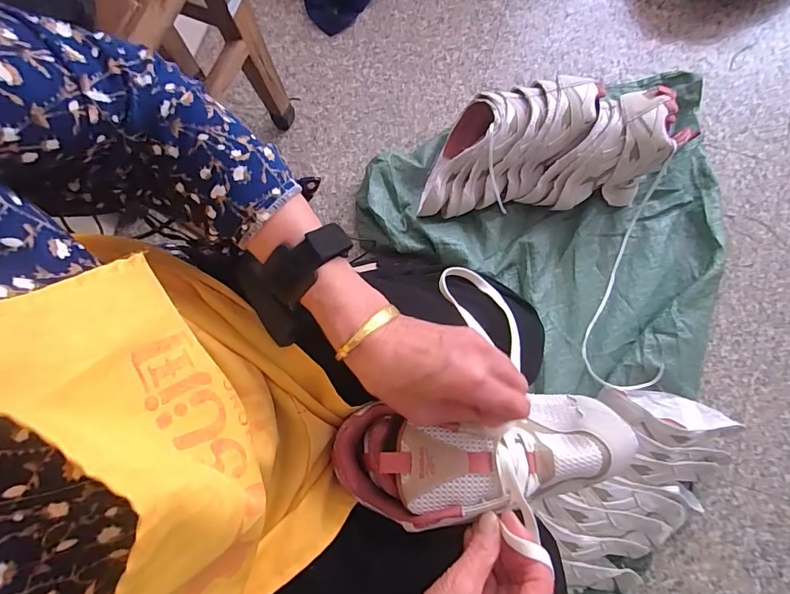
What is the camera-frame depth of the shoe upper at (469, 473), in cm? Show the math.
Edges: (333, 467), (637, 449)
True size across the line of sight ≈ 25.5 cm
Size in the image = √((637 − 333)² + (467 − 449)²) = 305 px
Focal length ≈ 430 px
Depth = focal length × true size ÷ size in the image = 430 × 25.5 ÷ 305 = 36.0 cm
